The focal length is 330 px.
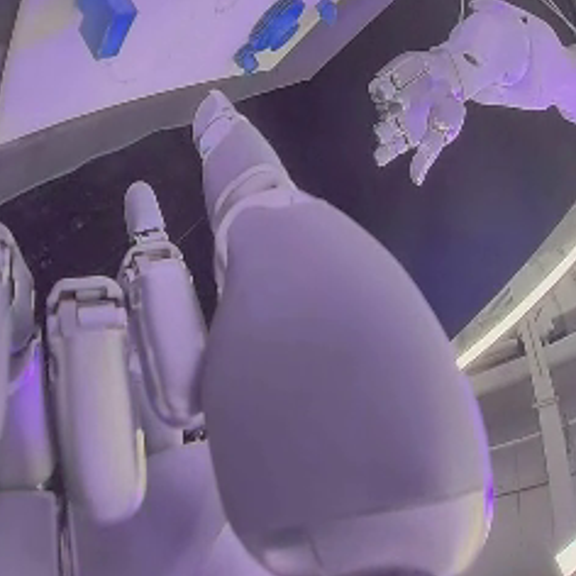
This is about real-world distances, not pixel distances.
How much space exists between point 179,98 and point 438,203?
45.88 inches

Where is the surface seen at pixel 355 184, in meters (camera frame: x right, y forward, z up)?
(0.250, 1.176, 0.299)

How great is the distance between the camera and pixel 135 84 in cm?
19.5

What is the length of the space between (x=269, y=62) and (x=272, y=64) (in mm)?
27

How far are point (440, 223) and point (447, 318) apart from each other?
1.169ft

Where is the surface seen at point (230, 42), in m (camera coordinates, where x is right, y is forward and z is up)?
(-0.047, 0.257, 0.175)

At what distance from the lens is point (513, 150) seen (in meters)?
1.149

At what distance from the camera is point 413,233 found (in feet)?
4.111

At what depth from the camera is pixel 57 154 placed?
0.639ft

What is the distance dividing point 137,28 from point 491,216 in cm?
145.3

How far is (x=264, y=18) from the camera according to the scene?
0.250 m

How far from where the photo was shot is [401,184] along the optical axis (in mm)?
1186

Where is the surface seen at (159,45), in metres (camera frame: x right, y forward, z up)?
(-0.079, 0.175, 0.124)

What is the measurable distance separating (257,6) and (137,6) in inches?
5.33

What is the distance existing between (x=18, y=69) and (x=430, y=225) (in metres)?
1.343

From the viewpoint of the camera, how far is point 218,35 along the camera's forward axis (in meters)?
0.226

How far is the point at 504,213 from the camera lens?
1.243 m

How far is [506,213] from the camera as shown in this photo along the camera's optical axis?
1.244m
